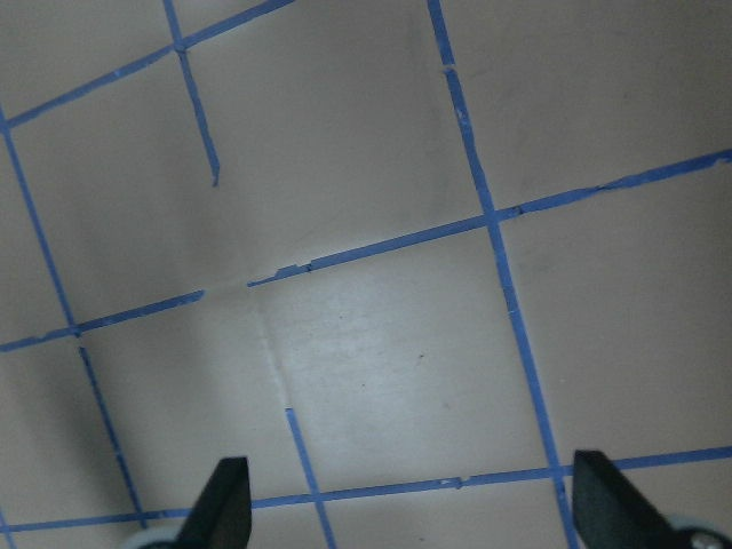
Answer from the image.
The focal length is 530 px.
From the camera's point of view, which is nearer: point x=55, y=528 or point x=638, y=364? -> Point x=638, y=364.
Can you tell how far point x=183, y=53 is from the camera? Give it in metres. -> Roughly 0.514 m.
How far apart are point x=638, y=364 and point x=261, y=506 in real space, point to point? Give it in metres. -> Roughly 0.414 m.
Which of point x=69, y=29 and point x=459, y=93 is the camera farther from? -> Point x=69, y=29.
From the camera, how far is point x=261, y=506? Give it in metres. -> Roughly 0.587 m.
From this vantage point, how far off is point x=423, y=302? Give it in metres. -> Roughly 0.492 m.
